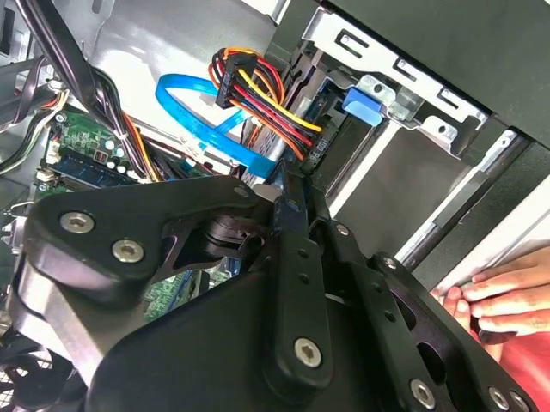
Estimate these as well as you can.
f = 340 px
Question: I'm checking: the spot at pixel column 17, row 185 further than 18cm from the camera? True or false?
Answer: True.

Question: Report the depth value at the spot at pixel column 223, row 143.
Answer: 15.5cm.

Question: Between the spot at pixel column 113, row 40 and the spot at pixel column 412, row 84, what's the distance?
Answer: 24.3cm.

Question: The spot at pixel column 131, row 106 is less than 50cm from camera, true? True or false?
Answer: True.

Question: What's the camera depth reading for the spot at pixel column 113, row 40?
Answer: 26.9cm.

Question: Roughly how much farther back than the spot at pixel column 412, row 84 is the spot at pixel column 467, row 250?
Answer: 3.4cm.

Question: What is the true 3D distance from the spot at pixel column 467, row 250 to the spot at pixel column 131, row 106?
Answer: 27.7cm.

Question: Depth estimate for the spot at pixel column 481, row 307, please.
Answer: 38.3cm.

